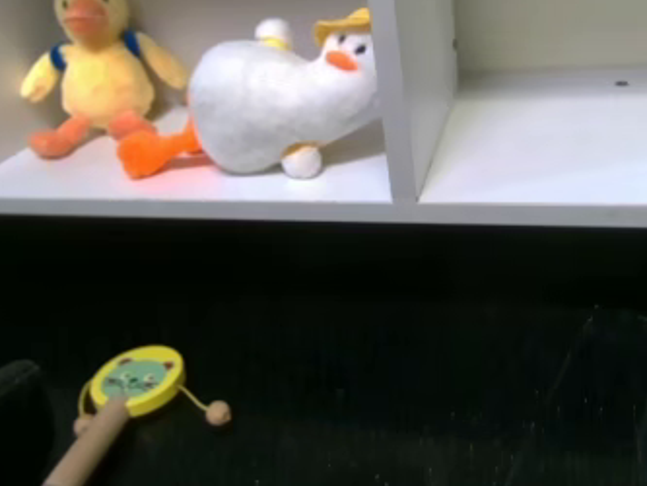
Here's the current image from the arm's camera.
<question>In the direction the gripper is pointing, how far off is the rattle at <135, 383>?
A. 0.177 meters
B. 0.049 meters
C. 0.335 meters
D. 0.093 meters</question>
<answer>A</answer>
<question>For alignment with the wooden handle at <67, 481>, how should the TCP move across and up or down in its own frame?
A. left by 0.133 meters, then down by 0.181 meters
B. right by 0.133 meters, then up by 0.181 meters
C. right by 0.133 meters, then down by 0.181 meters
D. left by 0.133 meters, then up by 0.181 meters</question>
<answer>A</answer>
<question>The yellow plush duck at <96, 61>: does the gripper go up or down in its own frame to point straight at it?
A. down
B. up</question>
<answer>A</answer>
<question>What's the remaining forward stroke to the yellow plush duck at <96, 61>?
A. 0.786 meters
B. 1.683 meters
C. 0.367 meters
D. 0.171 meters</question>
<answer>C</answer>
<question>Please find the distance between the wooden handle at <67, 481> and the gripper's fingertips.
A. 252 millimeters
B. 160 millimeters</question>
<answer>A</answer>
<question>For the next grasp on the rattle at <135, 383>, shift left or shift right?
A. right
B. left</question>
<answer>B</answer>
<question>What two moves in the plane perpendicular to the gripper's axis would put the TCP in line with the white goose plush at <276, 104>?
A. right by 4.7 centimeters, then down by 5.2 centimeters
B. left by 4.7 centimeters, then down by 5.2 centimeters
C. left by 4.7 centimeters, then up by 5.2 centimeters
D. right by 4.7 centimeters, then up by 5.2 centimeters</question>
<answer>B</answer>
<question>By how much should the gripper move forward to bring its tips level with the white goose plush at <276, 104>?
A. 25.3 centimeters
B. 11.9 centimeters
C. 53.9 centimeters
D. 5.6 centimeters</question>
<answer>A</answer>
